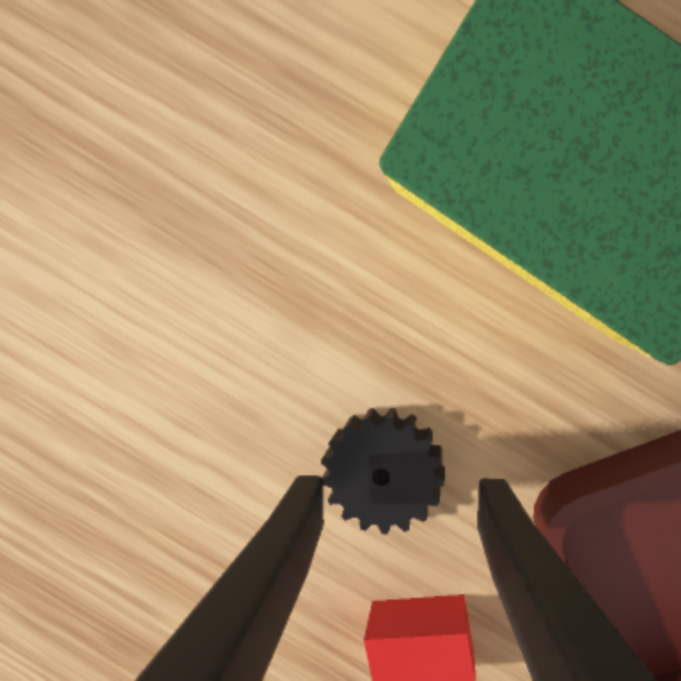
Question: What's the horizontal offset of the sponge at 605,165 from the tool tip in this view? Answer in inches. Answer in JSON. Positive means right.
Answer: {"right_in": 2.1}

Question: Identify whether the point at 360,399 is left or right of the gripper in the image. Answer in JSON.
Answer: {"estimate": "left"}

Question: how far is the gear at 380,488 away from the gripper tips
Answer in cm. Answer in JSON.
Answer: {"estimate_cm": 1.4}

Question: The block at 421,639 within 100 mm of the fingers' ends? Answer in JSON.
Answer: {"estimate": true}

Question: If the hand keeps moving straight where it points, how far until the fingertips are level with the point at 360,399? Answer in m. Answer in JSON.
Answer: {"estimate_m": 0.024}

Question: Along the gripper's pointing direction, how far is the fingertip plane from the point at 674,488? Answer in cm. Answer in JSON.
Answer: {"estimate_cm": 1.0}

